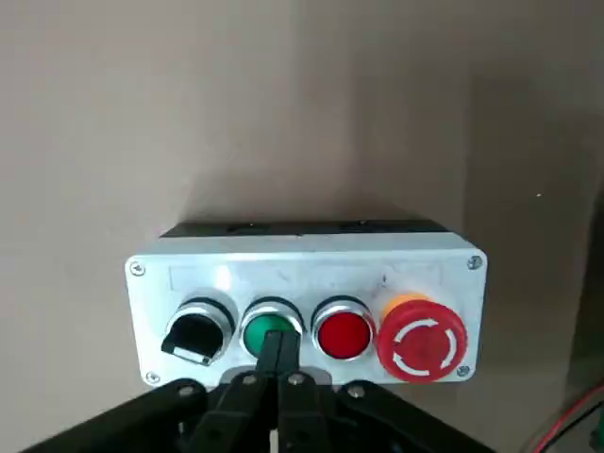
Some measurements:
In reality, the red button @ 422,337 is 4 cm wide.
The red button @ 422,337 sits 15 cm from the camera.
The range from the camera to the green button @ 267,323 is 16 cm.
